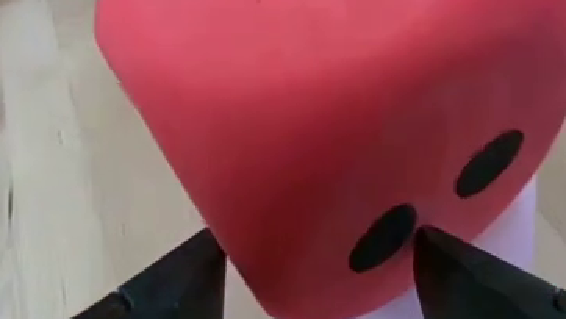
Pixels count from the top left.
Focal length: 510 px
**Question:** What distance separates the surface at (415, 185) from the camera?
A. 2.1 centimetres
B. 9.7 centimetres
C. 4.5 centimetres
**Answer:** B

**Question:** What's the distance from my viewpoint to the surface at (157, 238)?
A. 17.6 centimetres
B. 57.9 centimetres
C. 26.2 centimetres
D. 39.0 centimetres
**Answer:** C

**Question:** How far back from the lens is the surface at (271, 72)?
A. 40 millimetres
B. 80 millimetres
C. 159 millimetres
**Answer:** B

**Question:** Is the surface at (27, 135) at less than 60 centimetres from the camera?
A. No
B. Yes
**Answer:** B

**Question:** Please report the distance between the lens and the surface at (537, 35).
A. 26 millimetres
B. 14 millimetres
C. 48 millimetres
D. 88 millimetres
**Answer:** D

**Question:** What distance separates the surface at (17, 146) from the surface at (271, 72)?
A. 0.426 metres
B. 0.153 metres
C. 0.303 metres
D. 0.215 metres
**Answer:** C

